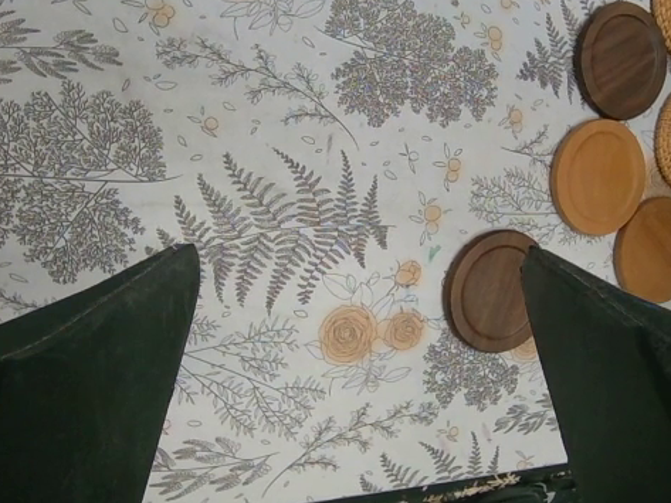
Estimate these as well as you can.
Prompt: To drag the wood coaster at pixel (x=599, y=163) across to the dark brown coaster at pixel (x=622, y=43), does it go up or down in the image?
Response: up

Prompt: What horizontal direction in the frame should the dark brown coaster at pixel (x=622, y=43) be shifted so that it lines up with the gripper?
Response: left

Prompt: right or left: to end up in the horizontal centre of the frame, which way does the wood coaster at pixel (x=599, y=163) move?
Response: left

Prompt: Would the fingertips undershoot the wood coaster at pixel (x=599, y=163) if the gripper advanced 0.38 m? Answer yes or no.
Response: no

